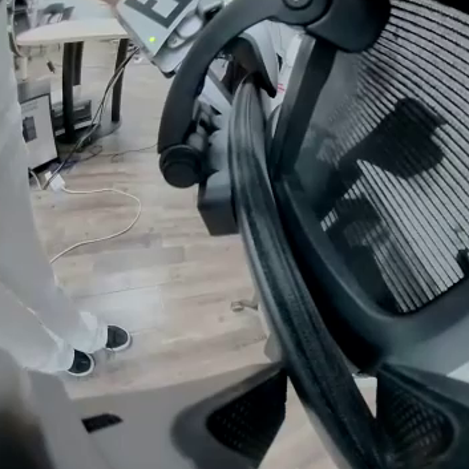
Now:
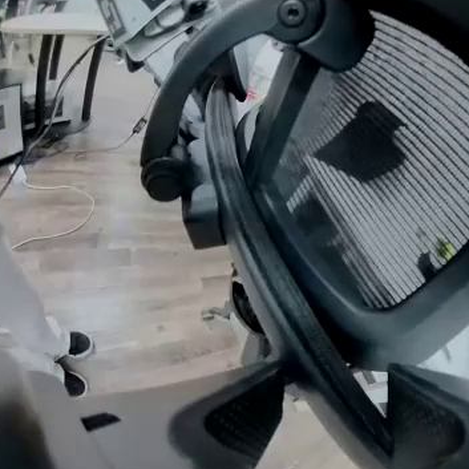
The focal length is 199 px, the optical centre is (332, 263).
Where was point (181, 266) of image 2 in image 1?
[235, 261]
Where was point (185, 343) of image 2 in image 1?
[243, 332]
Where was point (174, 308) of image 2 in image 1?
[231, 301]
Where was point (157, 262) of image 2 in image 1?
[211, 258]
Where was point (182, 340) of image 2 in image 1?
[240, 329]
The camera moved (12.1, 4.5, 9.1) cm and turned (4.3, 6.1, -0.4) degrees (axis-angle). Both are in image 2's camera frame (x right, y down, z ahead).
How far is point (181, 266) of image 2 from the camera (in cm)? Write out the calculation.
Same point in image 1: (235, 261)
Lens distortion: too large to triangulate
Estimated depth ~ 90.8 cm
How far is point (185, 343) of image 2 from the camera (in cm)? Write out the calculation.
Same point in image 1: (243, 332)
Lens distortion: too large to triangulate
Estimated depth ~ 75.1 cm
